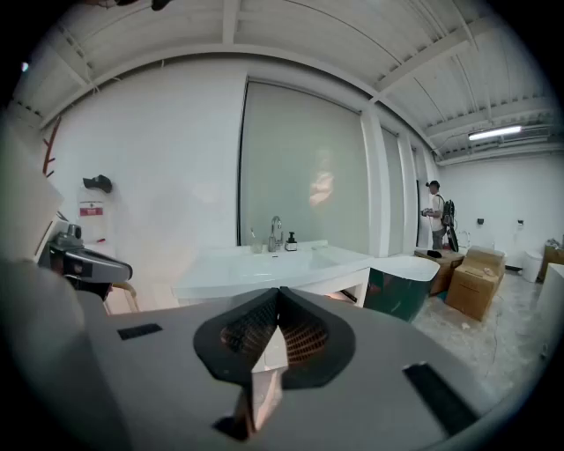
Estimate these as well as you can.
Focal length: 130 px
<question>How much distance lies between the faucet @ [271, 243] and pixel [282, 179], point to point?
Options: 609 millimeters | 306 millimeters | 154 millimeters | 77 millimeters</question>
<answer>609 millimeters</answer>
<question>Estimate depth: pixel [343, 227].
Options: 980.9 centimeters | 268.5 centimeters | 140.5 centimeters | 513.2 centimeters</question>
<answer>140.5 centimeters</answer>
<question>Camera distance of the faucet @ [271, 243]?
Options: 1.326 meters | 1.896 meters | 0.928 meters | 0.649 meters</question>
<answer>0.928 meters</answer>
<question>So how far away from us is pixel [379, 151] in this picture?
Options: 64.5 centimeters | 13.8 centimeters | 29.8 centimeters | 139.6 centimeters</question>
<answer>139.6 centimeters</answer>
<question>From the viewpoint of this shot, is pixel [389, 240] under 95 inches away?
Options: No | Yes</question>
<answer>Yes</answer>
